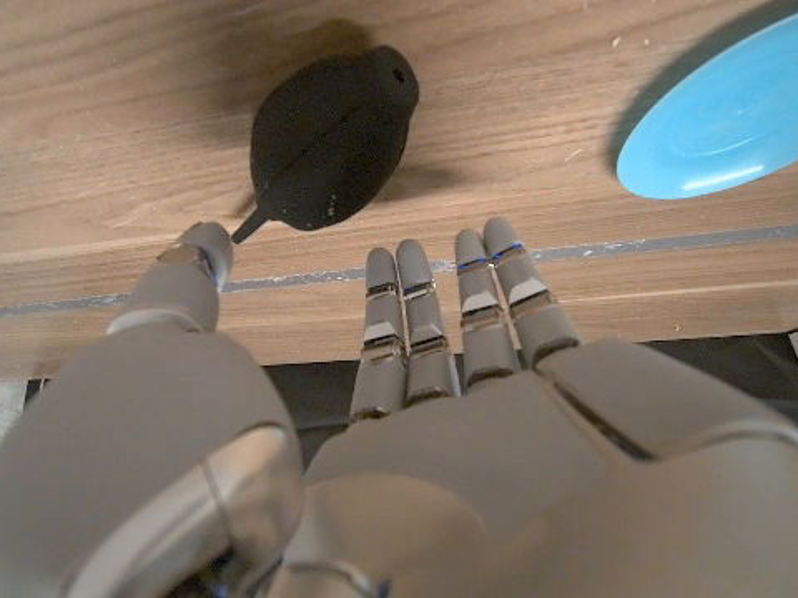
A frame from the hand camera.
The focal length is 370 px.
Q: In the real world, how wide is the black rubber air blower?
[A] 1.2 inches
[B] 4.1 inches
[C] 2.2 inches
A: [C] 2.2 inches
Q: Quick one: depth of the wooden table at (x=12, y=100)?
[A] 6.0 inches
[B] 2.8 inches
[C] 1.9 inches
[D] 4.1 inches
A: [A] 6.0 inches
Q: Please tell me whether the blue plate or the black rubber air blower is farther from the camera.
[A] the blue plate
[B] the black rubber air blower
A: [A] the blue plate
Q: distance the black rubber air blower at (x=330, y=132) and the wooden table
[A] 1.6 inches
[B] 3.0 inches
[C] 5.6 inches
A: [C] 5.6 inches
